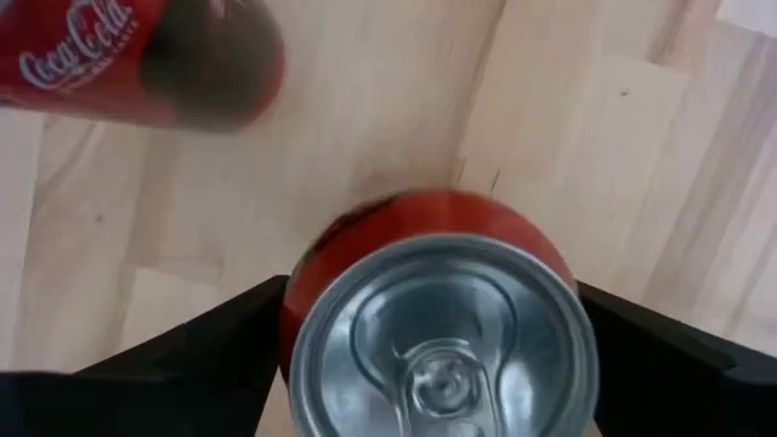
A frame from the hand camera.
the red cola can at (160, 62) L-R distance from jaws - 2.4 in left
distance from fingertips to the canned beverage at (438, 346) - 1.5 in
